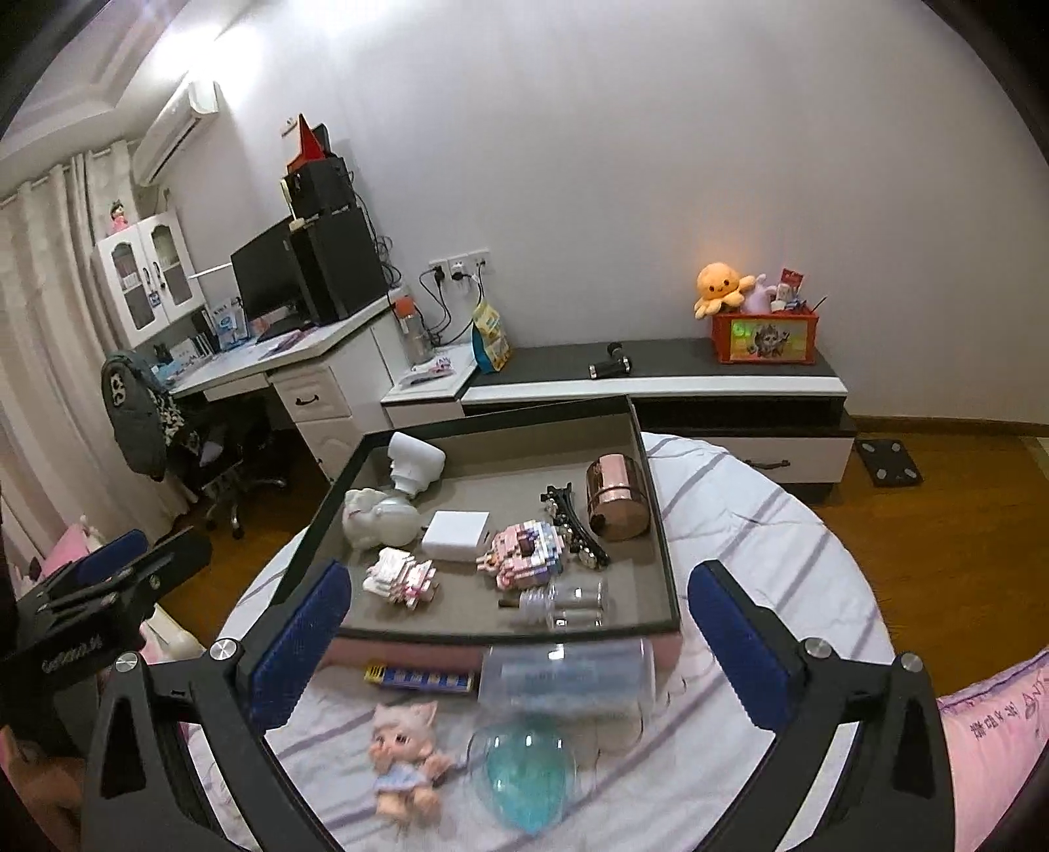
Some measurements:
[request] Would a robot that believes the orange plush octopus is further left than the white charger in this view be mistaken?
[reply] Yes
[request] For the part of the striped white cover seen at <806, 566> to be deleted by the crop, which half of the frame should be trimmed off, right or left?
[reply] Right
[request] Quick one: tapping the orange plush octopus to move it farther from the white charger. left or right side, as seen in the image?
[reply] Left
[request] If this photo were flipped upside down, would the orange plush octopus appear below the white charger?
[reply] Yes
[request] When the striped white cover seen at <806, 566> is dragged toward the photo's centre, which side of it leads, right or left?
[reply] Left
